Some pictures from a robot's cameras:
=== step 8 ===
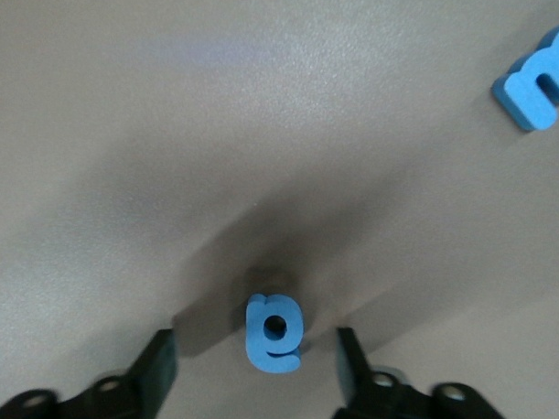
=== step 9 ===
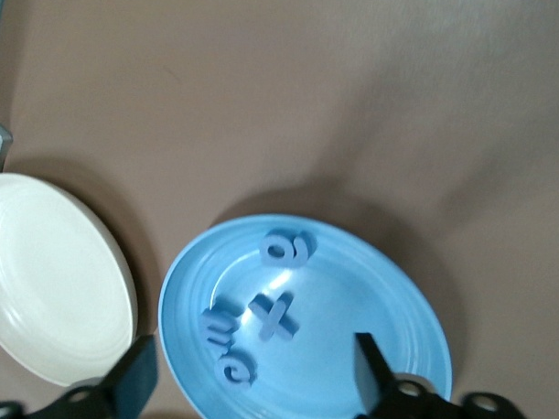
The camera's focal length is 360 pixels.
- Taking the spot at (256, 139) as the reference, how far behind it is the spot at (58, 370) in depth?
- 10.6 cm.
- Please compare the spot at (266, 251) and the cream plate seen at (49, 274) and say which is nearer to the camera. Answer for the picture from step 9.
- The spot at (266, 251).
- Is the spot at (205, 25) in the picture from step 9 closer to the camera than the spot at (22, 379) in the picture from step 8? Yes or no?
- No.
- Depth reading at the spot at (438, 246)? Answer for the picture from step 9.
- 20.1 cm.
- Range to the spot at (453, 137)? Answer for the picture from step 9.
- 18.3 cm.
